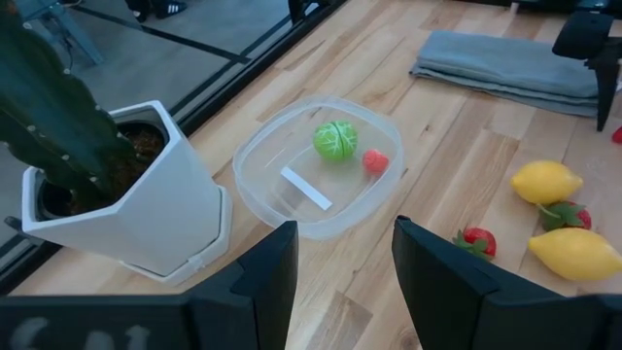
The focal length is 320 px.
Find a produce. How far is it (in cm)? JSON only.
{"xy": [575, 252], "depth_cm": 24.9}
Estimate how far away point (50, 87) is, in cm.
19.9
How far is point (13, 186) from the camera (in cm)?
184.3
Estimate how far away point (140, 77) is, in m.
2.39
